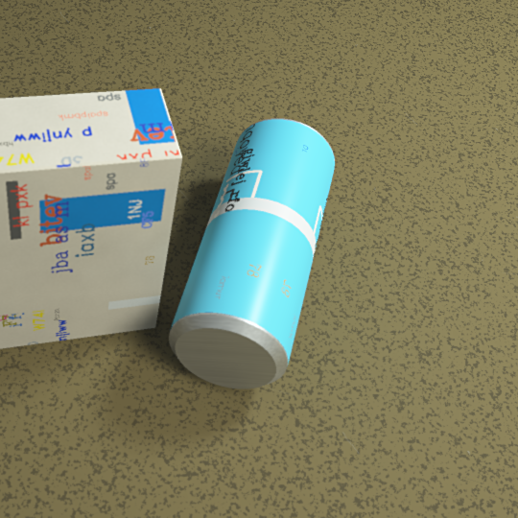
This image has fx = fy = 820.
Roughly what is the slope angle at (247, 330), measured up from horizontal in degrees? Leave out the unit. 47
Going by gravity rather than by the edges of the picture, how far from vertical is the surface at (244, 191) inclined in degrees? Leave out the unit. 58
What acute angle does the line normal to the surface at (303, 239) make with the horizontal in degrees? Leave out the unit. 44
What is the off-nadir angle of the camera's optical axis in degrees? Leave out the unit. 39
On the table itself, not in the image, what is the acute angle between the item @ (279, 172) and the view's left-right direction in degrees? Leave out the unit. 77
